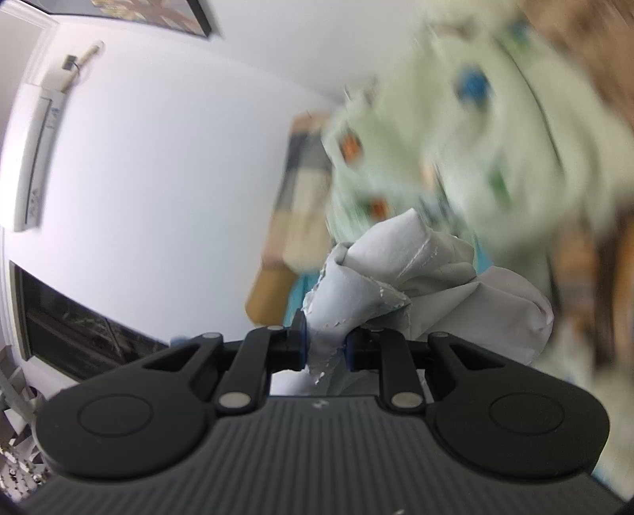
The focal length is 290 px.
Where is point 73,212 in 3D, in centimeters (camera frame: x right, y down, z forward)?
(-136.5, -18.0, 117.9)

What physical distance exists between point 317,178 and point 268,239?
339mm

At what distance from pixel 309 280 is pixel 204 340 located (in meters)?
1.119

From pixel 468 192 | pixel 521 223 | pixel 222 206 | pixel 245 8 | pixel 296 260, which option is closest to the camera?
pixel 521 223

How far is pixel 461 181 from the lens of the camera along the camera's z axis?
0.275 meters

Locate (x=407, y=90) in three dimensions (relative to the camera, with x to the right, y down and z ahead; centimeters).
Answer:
(11.2, -20.5, 33.8)

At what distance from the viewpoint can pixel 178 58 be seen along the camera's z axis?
106.9cm

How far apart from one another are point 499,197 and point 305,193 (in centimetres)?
93.3

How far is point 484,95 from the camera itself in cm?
23.4

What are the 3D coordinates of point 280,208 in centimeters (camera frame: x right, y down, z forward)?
(-17.0, -15.5, 120.0)

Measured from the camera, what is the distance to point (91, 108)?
1.045 metres

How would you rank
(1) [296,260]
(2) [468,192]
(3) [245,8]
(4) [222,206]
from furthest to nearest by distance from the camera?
(4) [222,206] > (1) [296,260] > (3) [245,8] > (2) [468,192]

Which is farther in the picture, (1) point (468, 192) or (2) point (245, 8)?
(2) point (245, 8)

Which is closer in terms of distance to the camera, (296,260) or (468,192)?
(468,192)

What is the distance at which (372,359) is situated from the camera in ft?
0.296

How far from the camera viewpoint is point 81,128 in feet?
3.484

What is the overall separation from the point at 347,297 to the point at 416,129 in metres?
0.306

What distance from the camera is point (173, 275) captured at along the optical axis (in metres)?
1.387

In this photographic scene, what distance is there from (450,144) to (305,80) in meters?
1.023

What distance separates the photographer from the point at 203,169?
1264 millimetres

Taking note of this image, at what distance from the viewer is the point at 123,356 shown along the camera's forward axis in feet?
5.100

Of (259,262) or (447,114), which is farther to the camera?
(259,262)

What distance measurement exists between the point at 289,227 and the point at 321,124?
433 millimetres
